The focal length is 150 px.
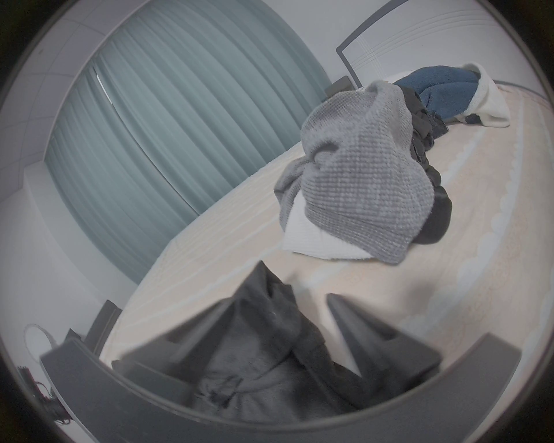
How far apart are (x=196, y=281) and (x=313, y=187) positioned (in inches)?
11.72

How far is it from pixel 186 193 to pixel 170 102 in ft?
2.706

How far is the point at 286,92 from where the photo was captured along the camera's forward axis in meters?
1.003

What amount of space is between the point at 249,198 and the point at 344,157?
1.529ft

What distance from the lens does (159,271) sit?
62.4cm

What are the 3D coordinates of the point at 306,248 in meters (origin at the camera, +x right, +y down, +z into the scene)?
(0.027, 0.024, 0.131)

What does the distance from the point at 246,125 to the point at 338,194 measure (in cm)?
127.9

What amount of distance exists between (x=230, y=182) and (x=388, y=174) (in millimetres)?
1297

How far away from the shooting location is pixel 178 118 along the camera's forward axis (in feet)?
3.084

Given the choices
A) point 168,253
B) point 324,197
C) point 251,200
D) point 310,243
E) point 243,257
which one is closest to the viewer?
point 324,197

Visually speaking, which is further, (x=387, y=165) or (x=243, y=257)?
(x=243, y=257)

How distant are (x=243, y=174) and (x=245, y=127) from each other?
38.8cm

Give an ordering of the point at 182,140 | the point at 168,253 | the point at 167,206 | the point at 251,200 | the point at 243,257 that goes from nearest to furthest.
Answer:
the point at 243,257
the point at 251,200
the point at 168,253
the point at 182,140
the point at 167,206

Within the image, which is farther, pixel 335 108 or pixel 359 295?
pixel 335 108

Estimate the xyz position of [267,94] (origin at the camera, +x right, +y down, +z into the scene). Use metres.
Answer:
(-0.075, -1.032, 0.982)

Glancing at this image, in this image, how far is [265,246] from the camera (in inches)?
8.79

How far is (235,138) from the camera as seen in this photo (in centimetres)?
109.9

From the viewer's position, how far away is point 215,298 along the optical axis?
192 millimetres

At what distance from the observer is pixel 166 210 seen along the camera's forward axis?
49.76 inches

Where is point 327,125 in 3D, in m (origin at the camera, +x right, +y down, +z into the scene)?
(0.053, -0.099, 0.131)

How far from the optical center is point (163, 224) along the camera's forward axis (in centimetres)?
131.8

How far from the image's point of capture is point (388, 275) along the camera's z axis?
0.091 metres

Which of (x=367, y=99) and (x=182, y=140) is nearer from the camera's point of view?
(x=367, y=99)
